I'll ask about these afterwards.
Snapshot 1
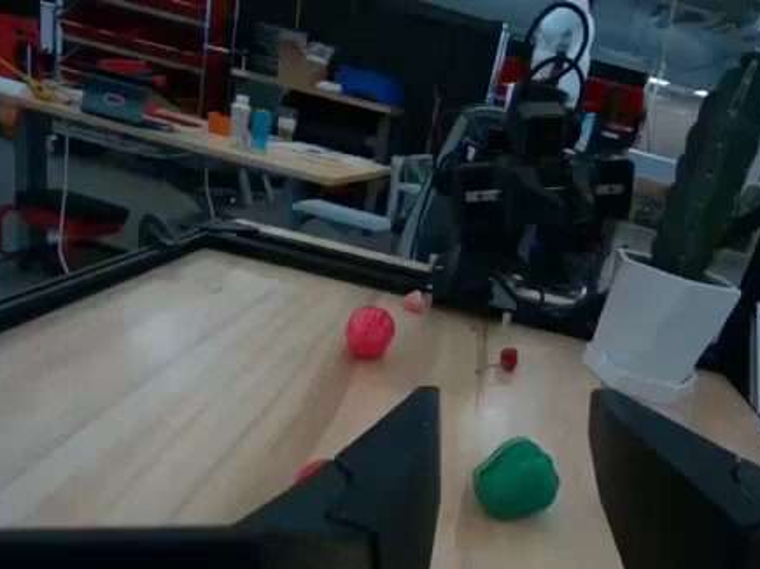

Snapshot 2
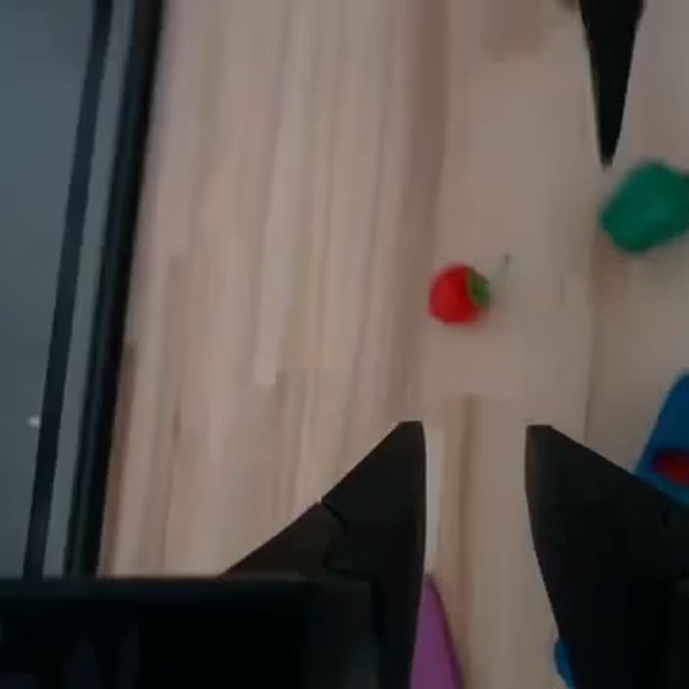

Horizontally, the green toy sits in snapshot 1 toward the right.
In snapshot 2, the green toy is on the right.
